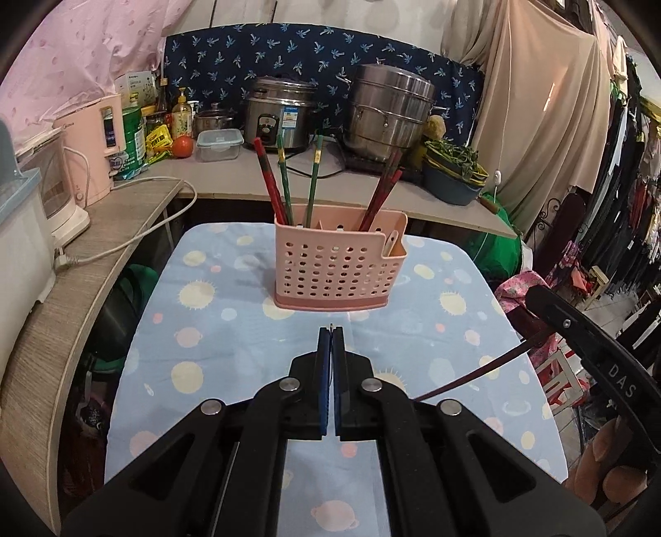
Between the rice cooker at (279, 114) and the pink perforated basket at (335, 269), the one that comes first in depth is the pink perforated basket.
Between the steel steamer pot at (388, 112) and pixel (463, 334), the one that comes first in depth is pixel (463, 334).
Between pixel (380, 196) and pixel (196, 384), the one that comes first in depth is pixel (196, 384).
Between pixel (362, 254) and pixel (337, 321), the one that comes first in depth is pixel (362, 254).
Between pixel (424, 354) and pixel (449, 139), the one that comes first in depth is pixel (424, 354).
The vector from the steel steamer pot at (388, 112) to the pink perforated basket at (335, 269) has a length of 57.9 cm.
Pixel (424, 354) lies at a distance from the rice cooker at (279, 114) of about 76.4 cm.
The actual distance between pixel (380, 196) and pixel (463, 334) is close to 27.5 cm.
